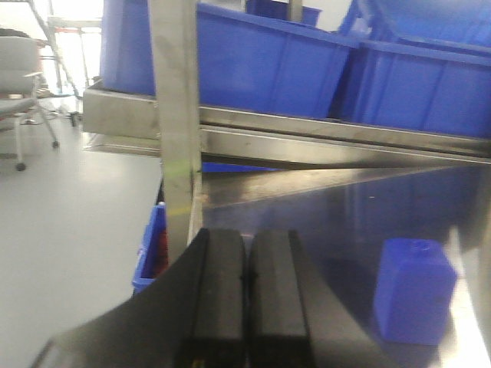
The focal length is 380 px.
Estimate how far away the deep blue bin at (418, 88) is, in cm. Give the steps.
Real size ≈ 14.7 cm
Edges: (413, 129), (423, 48)
Size in the image = √((423 − 413)² + (129 − 48)²) = 82 px
Depth = focal length × real size / size in the image = 380 × 14.7 / 82 = 68.1 cm
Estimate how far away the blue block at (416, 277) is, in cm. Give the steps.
Real size ≈ 8.1 cm
Edges: (406, 342), (423, 240)
Size in the image = √((423 − 406)² + (342 − 240)²) = 103 px
Depth = focal length × real size / size in the image = 380 × 8.1 / 103 = 29.9 cm
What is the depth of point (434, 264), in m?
0.28
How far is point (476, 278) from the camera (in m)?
0.38
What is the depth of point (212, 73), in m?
0.69
